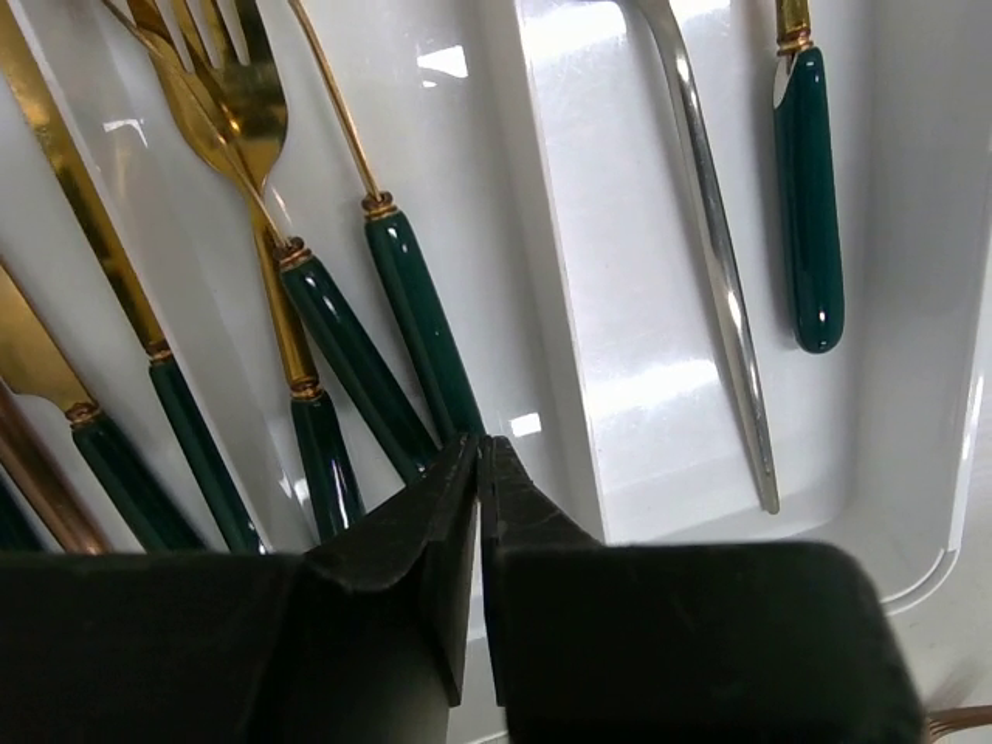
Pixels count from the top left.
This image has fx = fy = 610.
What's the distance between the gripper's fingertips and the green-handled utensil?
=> 4.3in.
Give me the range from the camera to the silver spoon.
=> 6.4in.
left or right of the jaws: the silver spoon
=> Right.
